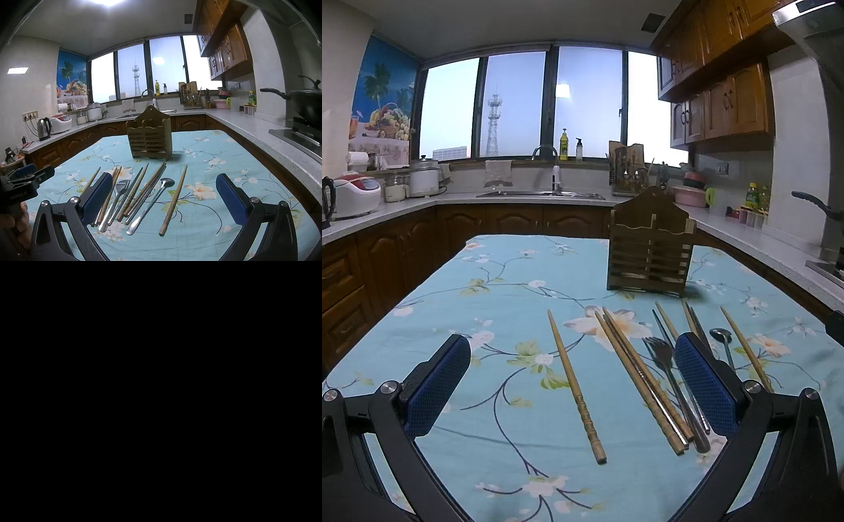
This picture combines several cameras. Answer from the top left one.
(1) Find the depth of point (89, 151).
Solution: Maybe 55.3 cm.
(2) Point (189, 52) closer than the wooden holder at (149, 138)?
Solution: no
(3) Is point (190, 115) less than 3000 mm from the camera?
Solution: yes
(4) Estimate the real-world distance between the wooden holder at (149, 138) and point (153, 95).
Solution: Straight line: 162.2 cm.
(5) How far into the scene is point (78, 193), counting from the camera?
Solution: About 24.4 cm from the camera.
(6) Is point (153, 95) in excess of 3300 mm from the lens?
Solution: no
